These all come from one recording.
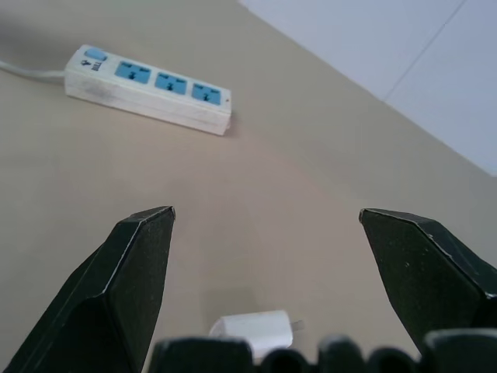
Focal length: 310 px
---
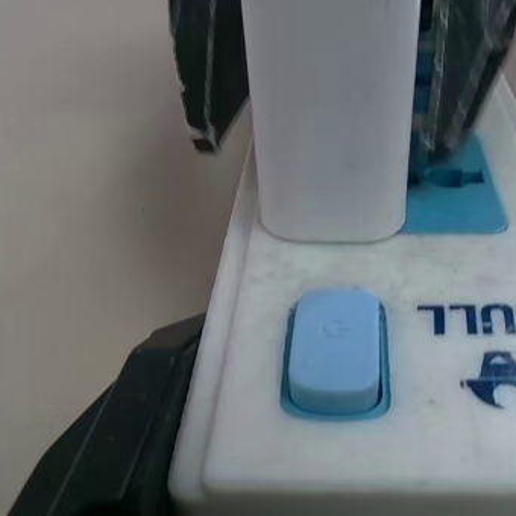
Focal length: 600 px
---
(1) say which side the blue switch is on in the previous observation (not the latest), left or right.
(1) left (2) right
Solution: (1)
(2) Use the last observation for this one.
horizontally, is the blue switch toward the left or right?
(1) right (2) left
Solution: (1)
